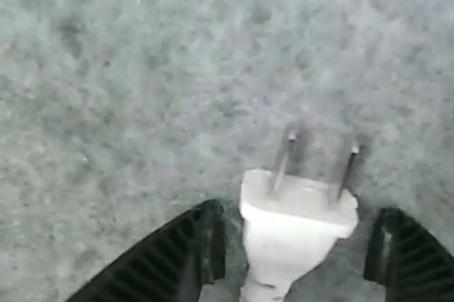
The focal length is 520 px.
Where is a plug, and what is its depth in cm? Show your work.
Location: (295, 215)
Opposite edges: (245, 226), (354, 229)
Apparent size = √((354 − 245)² + (229 − 226)²) = 109 px
Physical size ≈ 2.3 cm
Depth = focal length × physical size ÷ apparent size = 520 × 2.3 ÷ 109 = 11.0 cm
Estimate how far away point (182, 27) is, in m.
0.100
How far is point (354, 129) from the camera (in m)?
0.108
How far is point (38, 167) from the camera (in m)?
0.114
